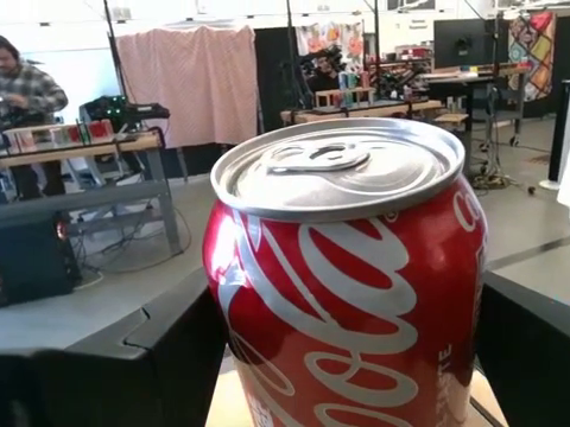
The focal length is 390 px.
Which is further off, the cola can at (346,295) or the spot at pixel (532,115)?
the spot at pixel (532,115)
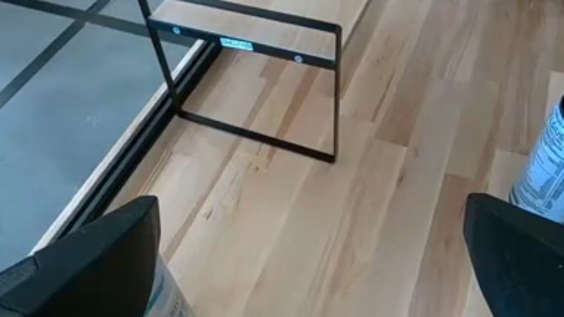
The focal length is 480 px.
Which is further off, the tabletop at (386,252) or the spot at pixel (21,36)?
the spot at pixel (21,36)
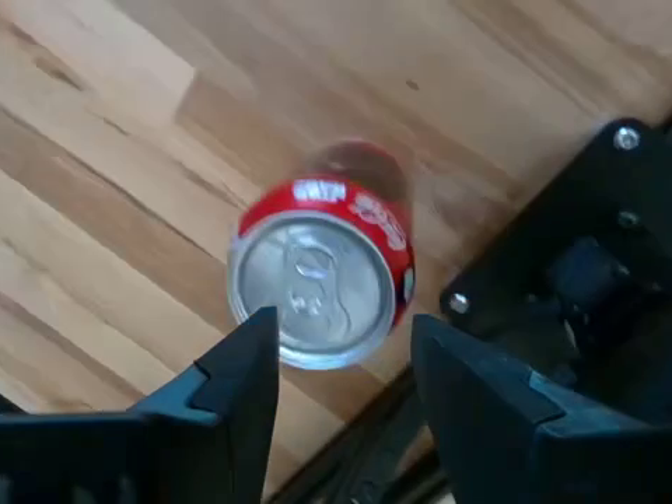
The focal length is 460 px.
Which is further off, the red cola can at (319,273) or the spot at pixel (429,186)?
the spot at pixel (429,186)
